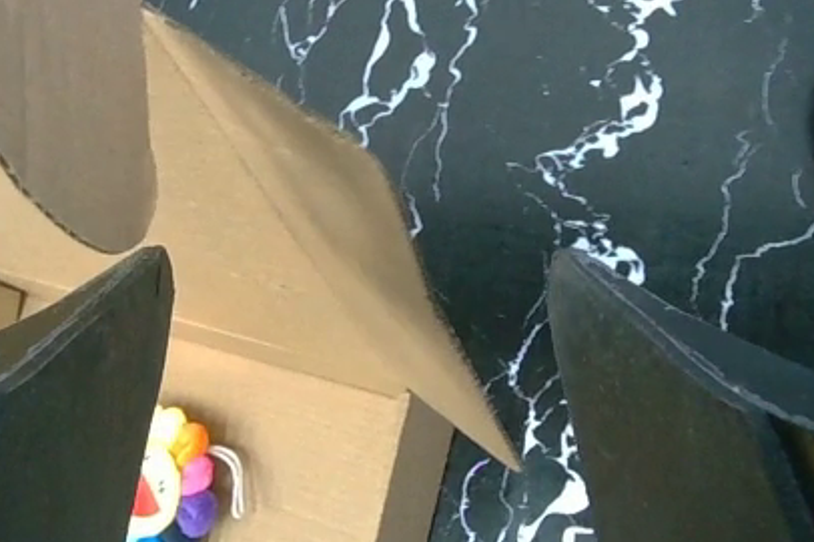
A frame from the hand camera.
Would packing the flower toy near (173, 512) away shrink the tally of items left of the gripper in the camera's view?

Yes

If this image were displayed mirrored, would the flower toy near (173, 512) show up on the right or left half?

Right

